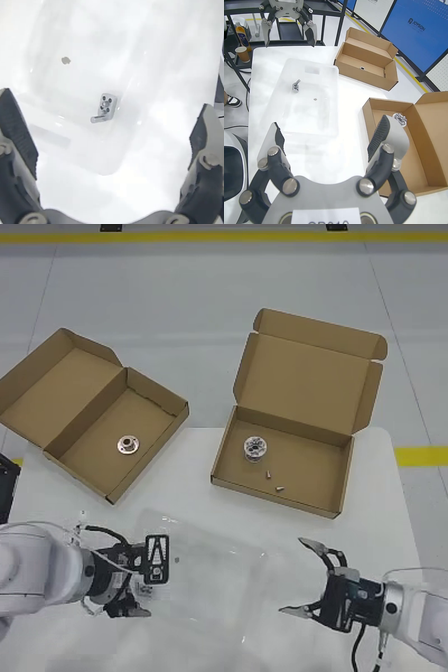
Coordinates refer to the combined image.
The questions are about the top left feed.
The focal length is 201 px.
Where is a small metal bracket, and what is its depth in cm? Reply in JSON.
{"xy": [103, 108], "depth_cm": 31.6}
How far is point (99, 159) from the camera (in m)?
0.339
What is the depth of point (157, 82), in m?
0.316
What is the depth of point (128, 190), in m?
0.351
